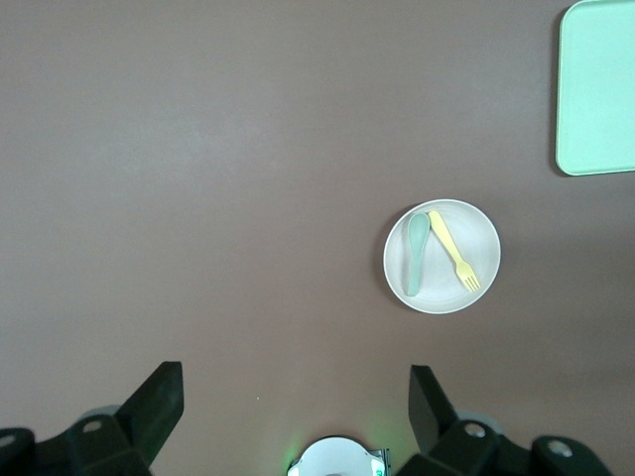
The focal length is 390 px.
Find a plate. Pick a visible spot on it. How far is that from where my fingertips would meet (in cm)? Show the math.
Where the fingertips would meet: at (296, 387), depth ≈ 16.4 cm
Plate: at (444, 295), depth ≈ 67.9 cm
Ahead = object depth − fingertip depth = 67.9 − 16.4 = 51.5 cm
Right of the fingertips ≈ 22.8 cm
Down from the fingertips ≈ 3.1 cm
Total distance = √(ahead² + right² + down²) = √(51.5² + 22.8² + 3.1²) = 56.4 cm
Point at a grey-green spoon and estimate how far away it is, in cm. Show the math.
Position in the image: (420, 222)
Opposite edges: (417, 293), (418, 213)
Size in pixels = √((418 − 417)² + (293 − 213)²) = 80 px
Real size ≈ 13.9 cm
Distance from the camera = focal length × real size ÷ size in pixels = 390 × 13.9 ÷ 80 = 67.8 cm
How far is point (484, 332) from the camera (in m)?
0.695
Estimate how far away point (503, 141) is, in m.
0.632
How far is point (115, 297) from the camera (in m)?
0.682
